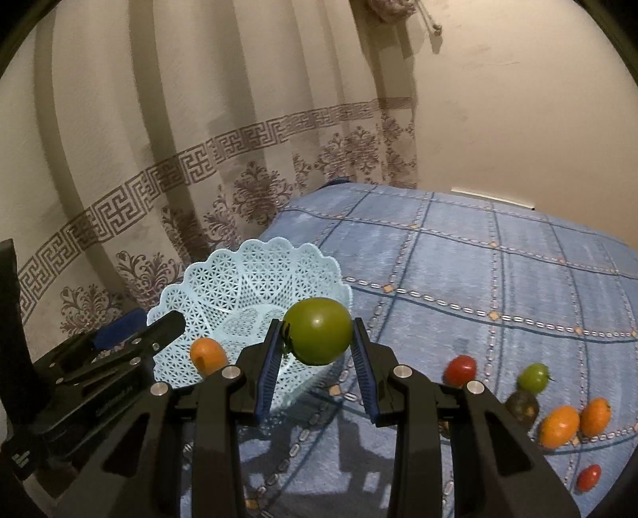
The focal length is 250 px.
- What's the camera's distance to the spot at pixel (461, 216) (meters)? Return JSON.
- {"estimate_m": 0.356}
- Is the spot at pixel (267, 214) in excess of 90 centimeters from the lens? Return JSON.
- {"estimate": false}
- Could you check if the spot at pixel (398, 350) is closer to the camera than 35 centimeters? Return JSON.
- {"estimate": true}
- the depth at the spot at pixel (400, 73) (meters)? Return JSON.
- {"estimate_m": 0.729}
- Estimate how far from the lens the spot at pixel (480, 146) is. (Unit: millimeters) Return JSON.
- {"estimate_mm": 754}
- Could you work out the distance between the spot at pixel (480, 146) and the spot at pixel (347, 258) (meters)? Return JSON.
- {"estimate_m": 0.894}
